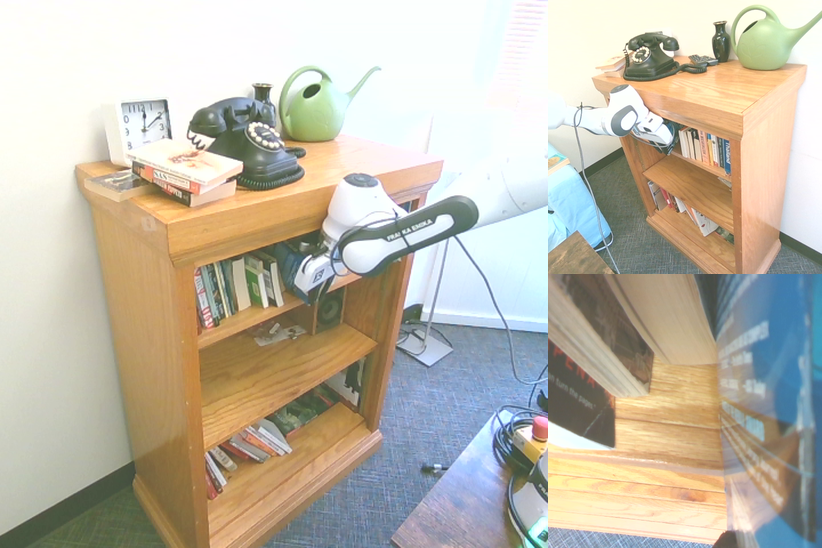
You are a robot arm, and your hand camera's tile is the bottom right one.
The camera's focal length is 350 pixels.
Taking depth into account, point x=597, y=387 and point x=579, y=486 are 14 inches apart.
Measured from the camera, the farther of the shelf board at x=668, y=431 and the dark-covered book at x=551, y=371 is the shelf board.
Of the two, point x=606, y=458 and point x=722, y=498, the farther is point x=722, y=498.
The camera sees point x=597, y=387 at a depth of 6 inches.
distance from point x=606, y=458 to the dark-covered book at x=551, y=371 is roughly 2 inches
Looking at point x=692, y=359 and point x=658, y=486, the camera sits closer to point x=692, y=359.
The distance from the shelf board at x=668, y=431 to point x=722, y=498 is 14 inches.
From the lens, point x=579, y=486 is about 19 inches away.
